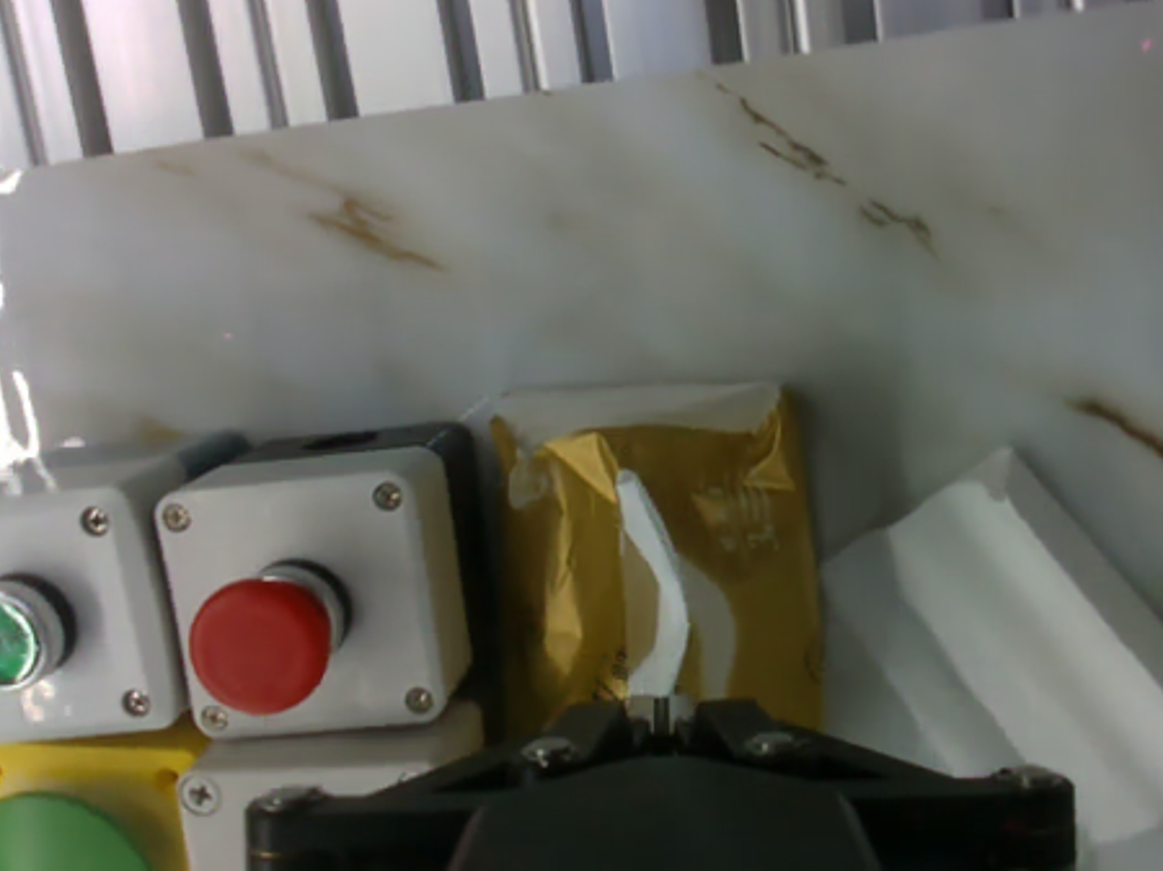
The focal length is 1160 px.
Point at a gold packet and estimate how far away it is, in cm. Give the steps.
Pixel: (701, 440)
Edges: (505, 567), (813, 553)
Size in the image = √((813 − 505)² + (567 − 553)²) = 308 px
Physical size ≈ 8.1 cm
Depth = focal length × physical size ÷ size in the image = 1160 × 8.1 ÷ 308 = 30.5 cm
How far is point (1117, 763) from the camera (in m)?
0.334
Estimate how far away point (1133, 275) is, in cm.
32.6
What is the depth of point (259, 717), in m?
0.296
